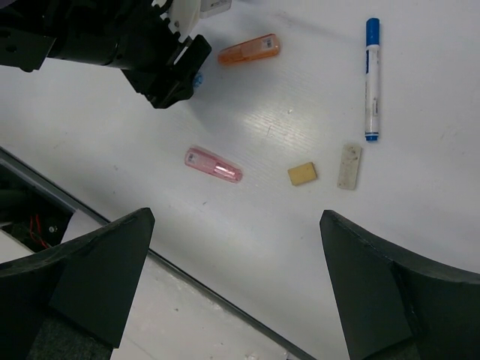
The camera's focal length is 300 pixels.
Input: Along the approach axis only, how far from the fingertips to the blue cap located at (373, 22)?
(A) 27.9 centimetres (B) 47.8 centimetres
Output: A
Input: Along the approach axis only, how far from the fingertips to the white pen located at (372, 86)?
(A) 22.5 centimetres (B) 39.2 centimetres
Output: A
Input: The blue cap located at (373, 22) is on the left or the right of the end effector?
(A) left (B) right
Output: B
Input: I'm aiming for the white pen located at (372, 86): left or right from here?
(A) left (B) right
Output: B
